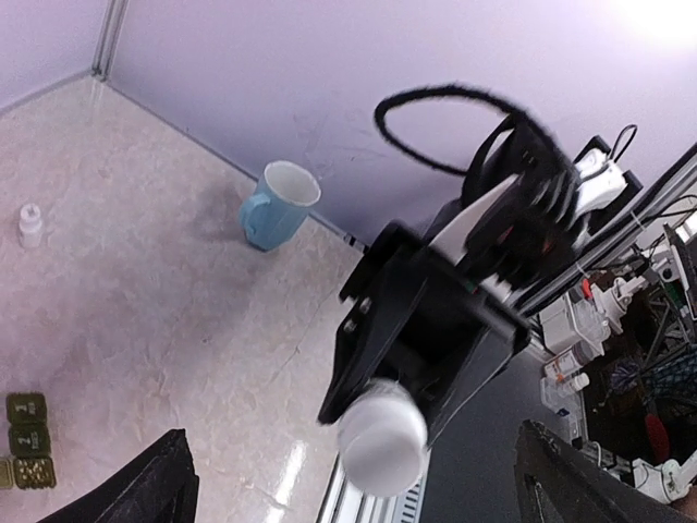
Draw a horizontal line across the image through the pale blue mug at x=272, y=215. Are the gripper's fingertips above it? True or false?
False.
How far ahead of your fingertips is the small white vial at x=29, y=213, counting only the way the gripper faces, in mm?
I'd say 254 millimetres.
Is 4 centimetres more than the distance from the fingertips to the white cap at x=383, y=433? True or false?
True.
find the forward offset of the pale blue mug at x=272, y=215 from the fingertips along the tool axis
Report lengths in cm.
I'd say 40.0 centimetres.
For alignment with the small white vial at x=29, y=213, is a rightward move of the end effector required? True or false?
False.
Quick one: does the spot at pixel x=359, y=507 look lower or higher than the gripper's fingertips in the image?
In the image, the spot at pixel x=359, y=507 appears lower than the gripper's fingertips.
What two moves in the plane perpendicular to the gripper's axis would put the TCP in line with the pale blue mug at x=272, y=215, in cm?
Shift 9.8 centimetres to the left and 7.2 centimetres down.
